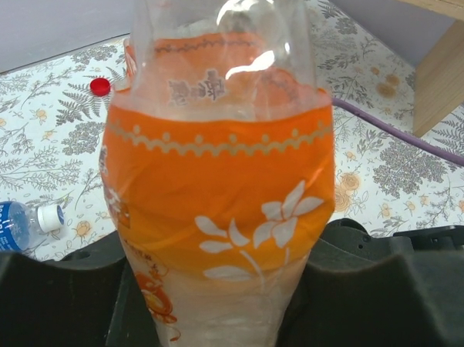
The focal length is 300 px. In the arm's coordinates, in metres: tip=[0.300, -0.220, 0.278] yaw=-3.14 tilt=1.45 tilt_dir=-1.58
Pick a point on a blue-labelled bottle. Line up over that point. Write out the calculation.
Blue-labelled bottle: pixel (9, 225)
Spot straight below the gripper: (189, 294)
Offset right in the image ≈ -0.203 m
Offset up in the image ≈ 0.053 m
Image right, in the arm's axes = (cos(yaw), sin(yaw)) = (cos(-3.14), sin(-3.14)) = (-1.000, -0.002)
Image up, in the arm's axes = (-sin(yaw), cos(yaw)) = (0.002, -1.000)
Move = offset right × image right + offset up × image up = -0.203 × (-1.000, -0.002) + 0.053 × (0.002, -1.000) = (0.203, -0.053) m
Goal = tip + move = (0.300, -0.220) + (0.203, -0.053) = (0.503, -0.273) m
Length of the move = √(0.203² + (-0.053)²) = 0.210 m
Lined up before moving (within 0.02 m)? 0.210 ≥ 0.02, so no
